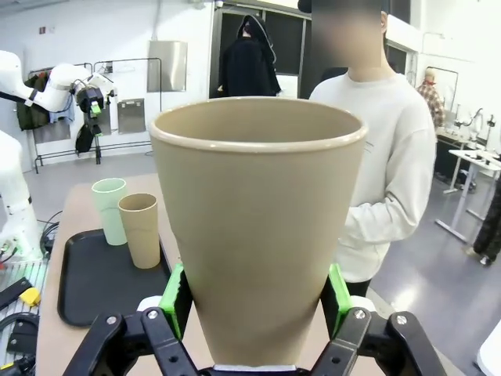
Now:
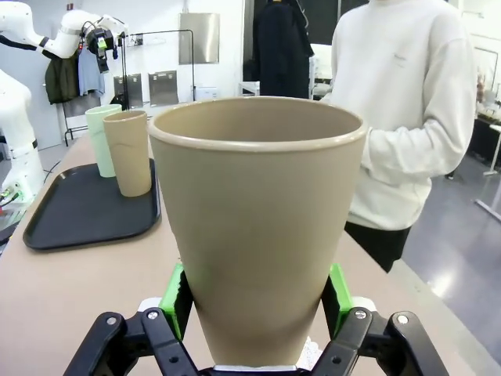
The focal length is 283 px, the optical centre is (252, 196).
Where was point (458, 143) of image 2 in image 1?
[413, 218]
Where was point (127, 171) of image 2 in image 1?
[142, 249]
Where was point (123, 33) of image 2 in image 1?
[112, 91]
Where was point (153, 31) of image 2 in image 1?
[123, 59]
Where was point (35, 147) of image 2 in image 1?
[30, 203]
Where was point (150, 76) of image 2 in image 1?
[119, 104]
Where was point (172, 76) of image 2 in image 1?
[140, 104]
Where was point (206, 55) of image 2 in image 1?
[173, 83]
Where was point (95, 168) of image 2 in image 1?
[101, 235]
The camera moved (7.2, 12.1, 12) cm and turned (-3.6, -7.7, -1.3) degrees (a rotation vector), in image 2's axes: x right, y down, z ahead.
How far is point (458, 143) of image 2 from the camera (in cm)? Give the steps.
In image 1: (413, 218)
Lens distortion: too large to triangulate
Depth by eye ≈ 42.8 cm
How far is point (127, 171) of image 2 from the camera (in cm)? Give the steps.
In image 1: (142, 249)
Lens distortion: too large to triangulate
Depth by eye ≈ 49.8 cm
